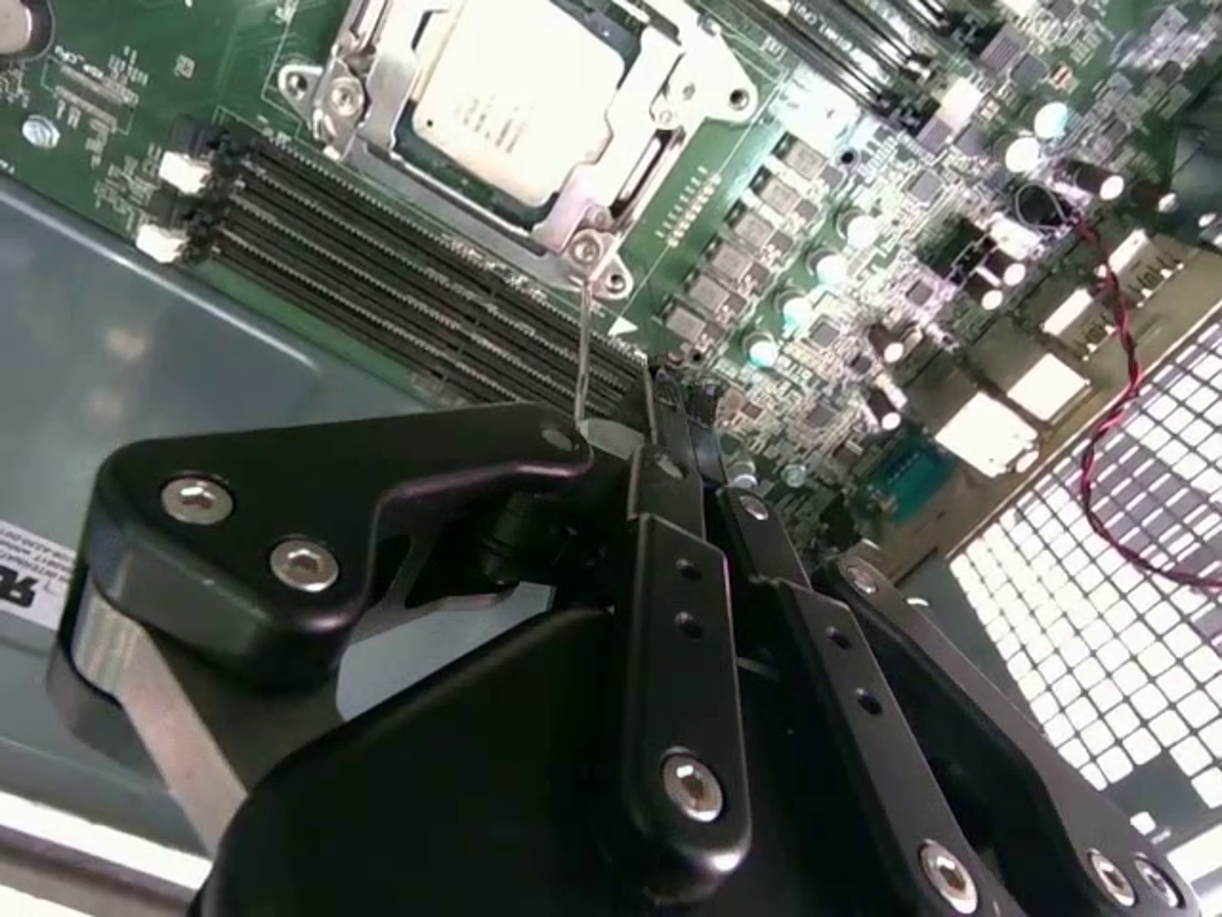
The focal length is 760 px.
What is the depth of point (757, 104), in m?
0.187
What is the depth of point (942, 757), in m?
0.100
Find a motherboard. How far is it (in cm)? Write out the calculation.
Position in the image: (816, 205)
Edge pixels: (167, 269), (1180, 269)
Size in the image = 1180 - 167 = 1013 px
True size ≈ 26.8 cm
Depth = focal length · true size / size in the image = 760 · 26.8 / 1013 = 20.1 cm
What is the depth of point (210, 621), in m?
0.067
